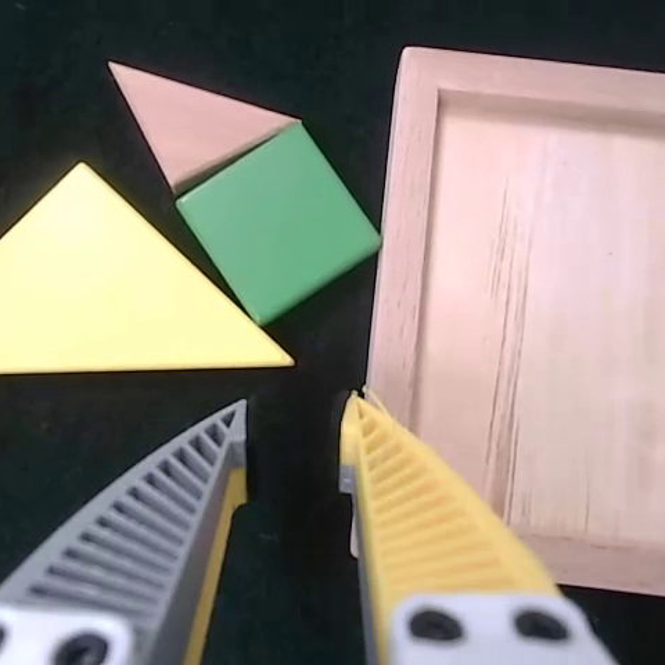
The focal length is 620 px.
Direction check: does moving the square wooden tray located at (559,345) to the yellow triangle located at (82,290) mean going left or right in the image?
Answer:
left
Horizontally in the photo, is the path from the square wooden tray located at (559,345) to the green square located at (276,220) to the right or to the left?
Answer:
left
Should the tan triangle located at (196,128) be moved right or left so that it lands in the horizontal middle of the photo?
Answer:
right
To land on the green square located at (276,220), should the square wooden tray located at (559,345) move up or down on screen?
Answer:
up
